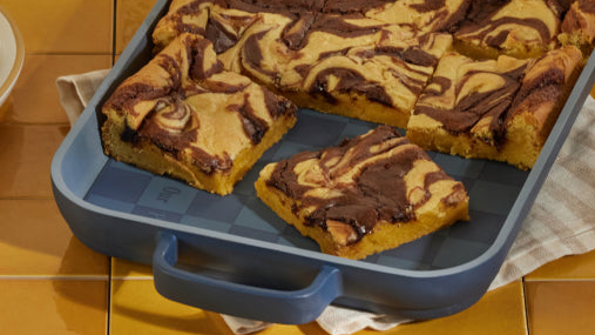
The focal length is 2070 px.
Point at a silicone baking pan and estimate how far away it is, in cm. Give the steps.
Location: (268, 246)
Edges: (89, 246), (577, 109)
Size in pixels = √((577 - 89)² + (246 - 109)²) = 507 px
Physical size ≈ 24.6 cm
Distance = focal length · physical size / size in pixels = 2070 · 24.6 / 507 = 100.4 cm
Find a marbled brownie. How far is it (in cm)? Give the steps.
Location: (364, 193)
Edges: (256, 191), (465, 195)
Size in pixels = √((465 - 256)² + (195 - 191)²) = 209 px
Physical size ≈ 10.3 cm
Distance = focal length · physical size / size in pixels = 2070 · 10.3 / 209 = 102.0 cm
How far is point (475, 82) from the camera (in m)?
1.085
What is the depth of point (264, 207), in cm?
103.9
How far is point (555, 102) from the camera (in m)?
1.049
